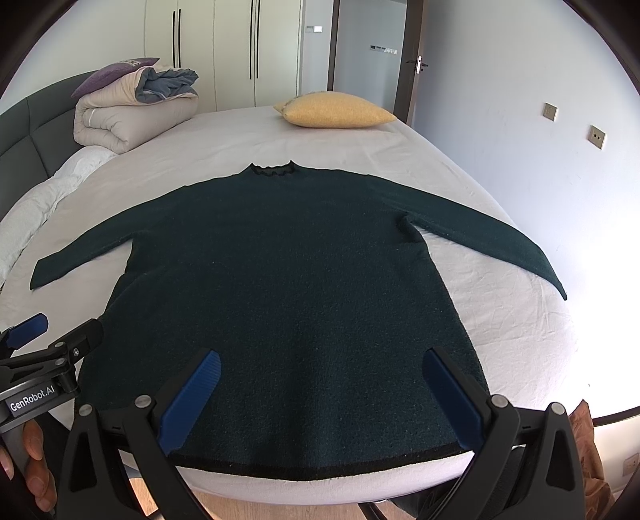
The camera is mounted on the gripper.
the spot at pixel (146, 251) / the white sheet at pixel (500, 304) distance:
48.1 centimeters
range to the white sheet at pixel (500, 304):
24.9 centimeters
the spot at pixel (459, 233) vs the spot at pixel (382, 339) depth delta:
12.2 centimeters
camera depth of the spot at pixel (387, 387):
18.5 centimeters
the spot at pixel (248, 260) depth (from camera):
27.8 centimeters
